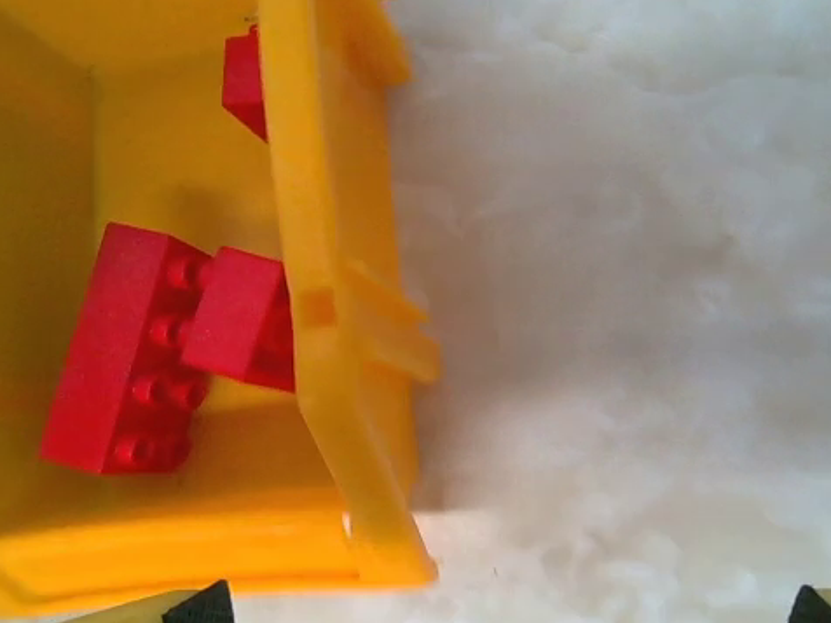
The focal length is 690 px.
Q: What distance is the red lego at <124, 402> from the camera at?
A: About 17.3 centimetres
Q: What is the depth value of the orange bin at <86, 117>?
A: About 22.0 centimetres
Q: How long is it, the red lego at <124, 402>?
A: About 6.3 centimetres
